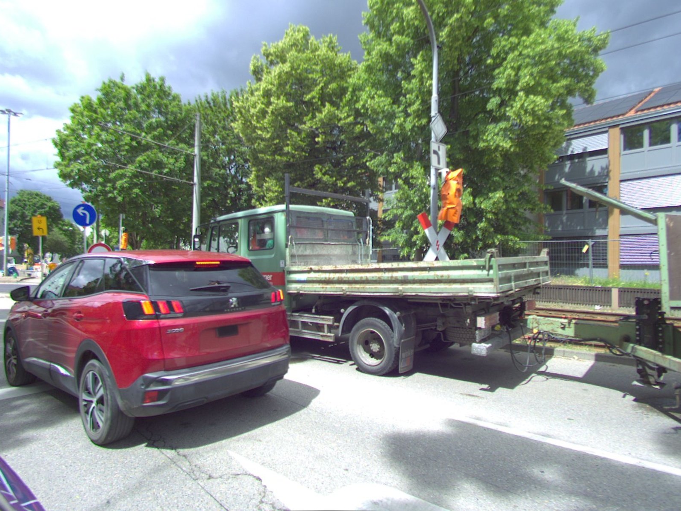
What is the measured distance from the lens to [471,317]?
5264mm

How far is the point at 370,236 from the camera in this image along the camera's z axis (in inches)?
314

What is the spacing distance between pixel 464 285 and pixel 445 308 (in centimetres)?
60

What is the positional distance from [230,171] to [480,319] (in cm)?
3797

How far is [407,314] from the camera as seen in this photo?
17.5ft

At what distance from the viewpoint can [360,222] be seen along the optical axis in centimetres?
783

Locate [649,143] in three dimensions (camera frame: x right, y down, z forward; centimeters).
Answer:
(1440, -507, 2008)

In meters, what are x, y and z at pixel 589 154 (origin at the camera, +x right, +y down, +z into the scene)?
(12.76, -5.03, 22.02)

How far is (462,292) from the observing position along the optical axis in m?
4.62

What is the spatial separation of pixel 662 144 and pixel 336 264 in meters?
19.9

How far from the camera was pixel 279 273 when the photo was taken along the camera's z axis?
351 cm

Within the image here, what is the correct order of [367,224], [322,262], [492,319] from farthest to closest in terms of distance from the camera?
[367,224]
[322,262]
[492,319]

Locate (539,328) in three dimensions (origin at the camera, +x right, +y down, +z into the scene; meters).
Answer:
(2.40, 0.85, 5.17)

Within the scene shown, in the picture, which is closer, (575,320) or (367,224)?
(575,320)

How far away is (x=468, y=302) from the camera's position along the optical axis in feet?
17.0

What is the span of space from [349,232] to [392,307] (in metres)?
2.71

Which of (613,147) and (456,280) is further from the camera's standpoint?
(613,147)

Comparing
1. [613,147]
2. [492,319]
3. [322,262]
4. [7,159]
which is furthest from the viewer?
[7,159]

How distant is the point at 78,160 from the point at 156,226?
617cm

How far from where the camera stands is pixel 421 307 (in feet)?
18.7

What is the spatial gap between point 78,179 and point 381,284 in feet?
93.0

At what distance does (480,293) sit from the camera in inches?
176

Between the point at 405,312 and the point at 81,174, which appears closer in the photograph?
the point at 405,312
